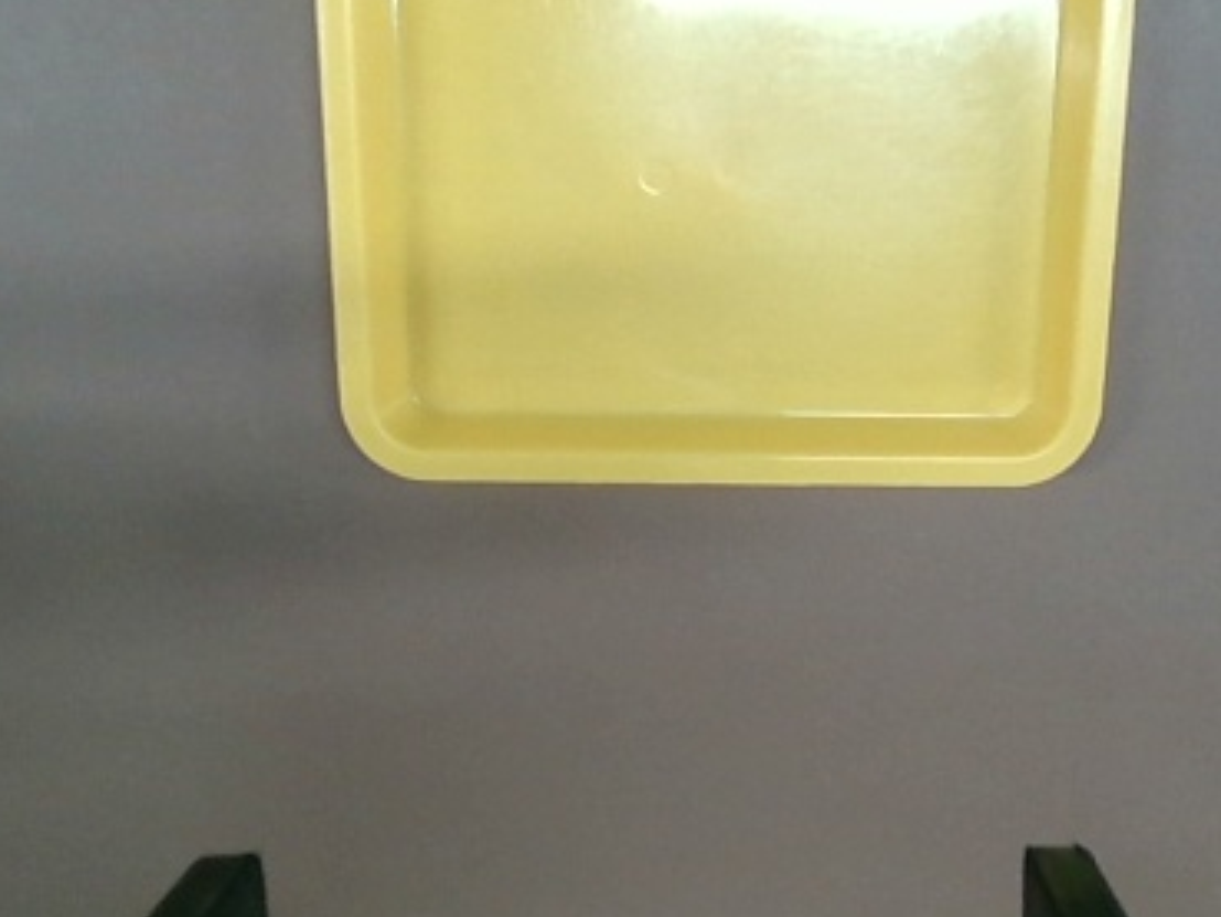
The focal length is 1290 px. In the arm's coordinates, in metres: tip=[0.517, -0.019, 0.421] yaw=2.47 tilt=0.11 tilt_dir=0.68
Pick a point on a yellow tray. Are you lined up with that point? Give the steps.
Yellow tray: pixel (729, 144)
Spot straight below the gripper: (721, 324)
Gap right in the image ~ 0.004 m
Gap up in the image ~ 0.080 m
Image right, in the arm's axes = (cos(yaw), sin(yaw)) = (cos(2.47), sin(2.47)) = (-0.783, 0.622)
Image up, in the arm's axes = (-sin(yaw), cos(yaw)) = (-0.622, -0.783)
Move = gap right * image right + gap up * image up = 0.004 * (-0.783, 0.622) + 0.080 * (-0.622, -0.783) = (-0.053, -0.060) m
Target = tip + move = (0.517, -0.019) + (-0.053, -0.060) = (0.464, -0.079) m
Length of the move = sqrt((-0.053)**2 + (-0.060)**2) = 0.080 m
Lined up (within 0.02 m)? 0.080 >= 0.02, so no
